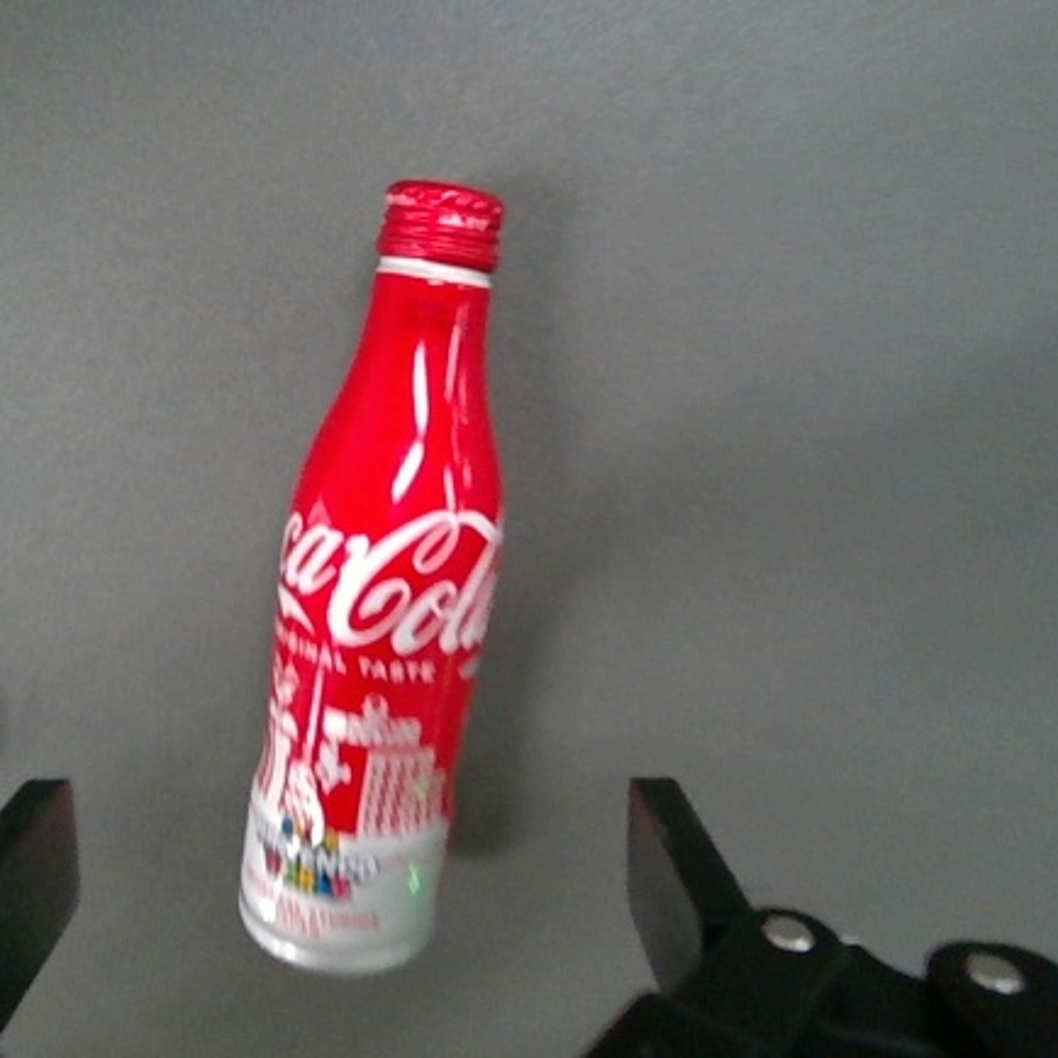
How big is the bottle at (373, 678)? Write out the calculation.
Physical span ~ 18.5 cm
Opposite edges: (337, 971), (436, 185)
Apparent span = sqrt((436 - 337)**2 + (971 - 185)**2) = 792 px
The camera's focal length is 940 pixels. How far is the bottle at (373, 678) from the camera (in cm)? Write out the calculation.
Distance = focal length * physical span / apparent span = 940 * 18.5 / 792 = 22.0 cm
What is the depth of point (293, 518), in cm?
21.7
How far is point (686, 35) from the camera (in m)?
0.234
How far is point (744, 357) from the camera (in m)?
0.245
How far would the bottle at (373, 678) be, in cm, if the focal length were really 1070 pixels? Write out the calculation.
Distance = focal length * physical span / apparent span = 1070 * 18.5 / 792 = 25.0 cm
